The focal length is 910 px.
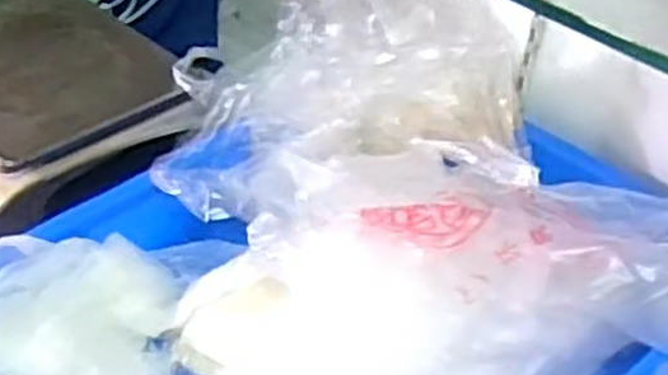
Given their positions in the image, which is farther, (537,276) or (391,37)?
(391,37)

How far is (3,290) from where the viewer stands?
0.674m

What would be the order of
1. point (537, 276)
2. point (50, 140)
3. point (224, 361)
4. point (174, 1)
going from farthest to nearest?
1. point (174, 1)
2. point (50, 140)
3. point (224, 361)
4. point (537, 276)

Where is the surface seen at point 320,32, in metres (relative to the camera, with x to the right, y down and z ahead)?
(-0.014, -0.138, 0.830)

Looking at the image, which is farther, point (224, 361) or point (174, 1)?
point (174, 1)

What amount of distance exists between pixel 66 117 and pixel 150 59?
124 mm

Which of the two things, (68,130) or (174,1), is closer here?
(68,130)

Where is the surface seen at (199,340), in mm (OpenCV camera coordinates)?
(-106, 120, 705)

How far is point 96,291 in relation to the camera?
2.313ft

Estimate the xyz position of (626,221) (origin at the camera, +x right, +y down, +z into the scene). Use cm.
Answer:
(20.9, 2.6, 67.8)

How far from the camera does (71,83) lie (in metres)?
0.815

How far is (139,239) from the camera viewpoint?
754 millimetres

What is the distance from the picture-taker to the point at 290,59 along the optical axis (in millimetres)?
790

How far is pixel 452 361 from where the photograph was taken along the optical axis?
647mm

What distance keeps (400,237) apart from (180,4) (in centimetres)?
51.8

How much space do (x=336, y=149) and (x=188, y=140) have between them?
0.129 m

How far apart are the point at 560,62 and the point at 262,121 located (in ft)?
0.870

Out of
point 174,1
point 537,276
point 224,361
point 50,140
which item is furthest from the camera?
point 174,1

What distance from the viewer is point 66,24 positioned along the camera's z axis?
0.869 metres

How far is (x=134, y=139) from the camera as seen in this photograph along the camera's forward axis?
2.706 feet

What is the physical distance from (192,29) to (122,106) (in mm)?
238

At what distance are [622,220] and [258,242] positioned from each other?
26.3 cm

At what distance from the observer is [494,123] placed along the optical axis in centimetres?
79.3
